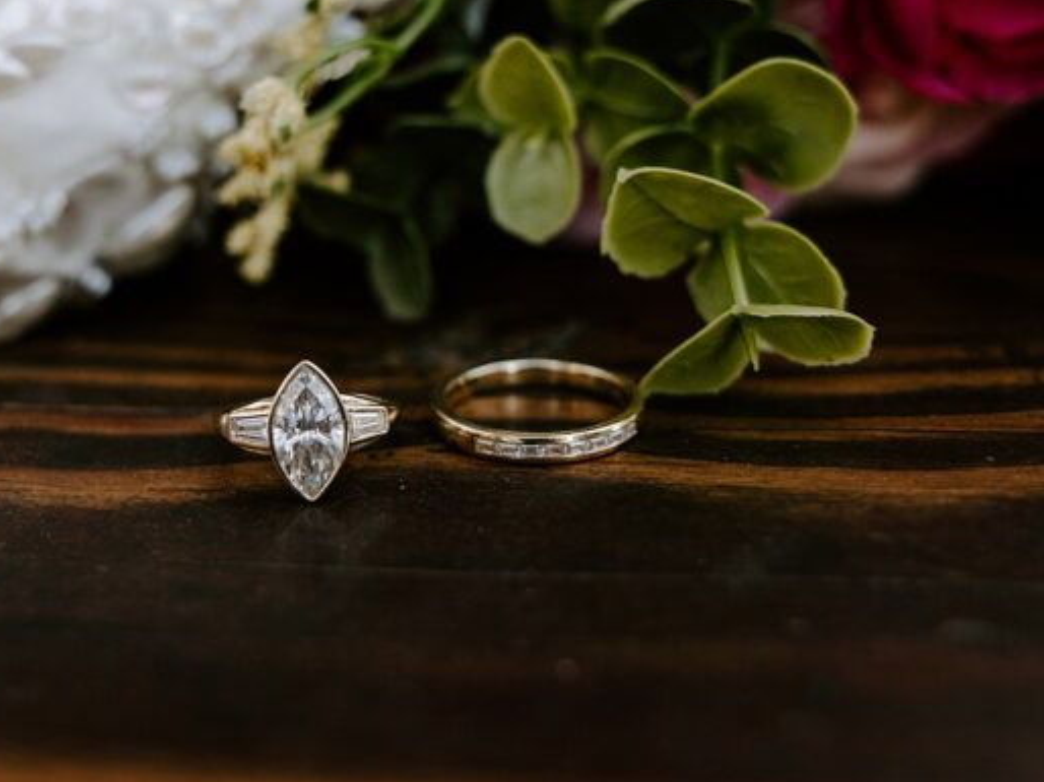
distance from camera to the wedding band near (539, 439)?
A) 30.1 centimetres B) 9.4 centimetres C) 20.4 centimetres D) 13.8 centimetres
C

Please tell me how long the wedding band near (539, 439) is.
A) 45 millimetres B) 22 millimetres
B

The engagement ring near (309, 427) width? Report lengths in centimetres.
1.7 centimetres

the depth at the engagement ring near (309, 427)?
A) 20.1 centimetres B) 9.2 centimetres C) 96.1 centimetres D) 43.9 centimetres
A

